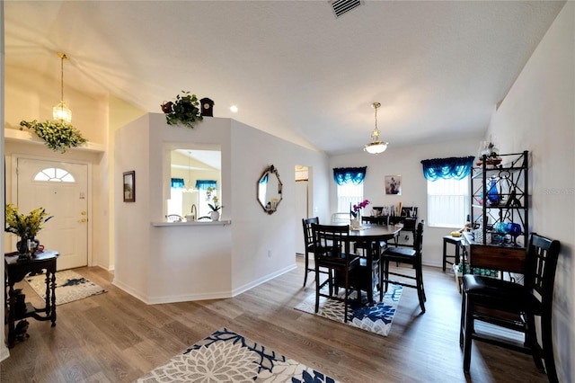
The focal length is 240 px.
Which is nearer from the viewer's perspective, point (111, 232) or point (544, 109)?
point (544, 109)

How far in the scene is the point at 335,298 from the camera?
2740 millimetres

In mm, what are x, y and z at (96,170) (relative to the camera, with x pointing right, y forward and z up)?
(-3869, 4840, 428)

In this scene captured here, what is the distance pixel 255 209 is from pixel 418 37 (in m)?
2.78

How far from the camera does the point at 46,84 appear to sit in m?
4.24

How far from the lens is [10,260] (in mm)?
2258

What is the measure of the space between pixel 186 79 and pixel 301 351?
388 cm

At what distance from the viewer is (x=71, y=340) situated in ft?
7.34

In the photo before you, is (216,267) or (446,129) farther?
(446,129)

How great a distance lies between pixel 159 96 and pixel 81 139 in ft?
5.06

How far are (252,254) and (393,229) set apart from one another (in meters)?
2.03

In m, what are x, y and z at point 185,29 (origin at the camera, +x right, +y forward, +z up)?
(-1.13, 2.66, 1.80)

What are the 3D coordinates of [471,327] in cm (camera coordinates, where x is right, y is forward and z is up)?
(138, 179, -102)

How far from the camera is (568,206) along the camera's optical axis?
153 cm

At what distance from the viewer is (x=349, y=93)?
128 inches

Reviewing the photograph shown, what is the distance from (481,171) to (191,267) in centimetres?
358

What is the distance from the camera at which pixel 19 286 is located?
3637mm

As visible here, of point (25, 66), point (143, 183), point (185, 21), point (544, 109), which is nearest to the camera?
point (544, 109)

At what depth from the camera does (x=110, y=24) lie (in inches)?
113

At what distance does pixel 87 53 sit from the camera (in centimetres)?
359

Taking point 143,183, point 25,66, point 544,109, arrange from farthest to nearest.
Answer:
point 25,66 → point 143,183 → point 544,109

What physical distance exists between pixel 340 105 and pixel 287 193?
1706 mm

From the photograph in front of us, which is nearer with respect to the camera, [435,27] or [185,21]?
[435,27]
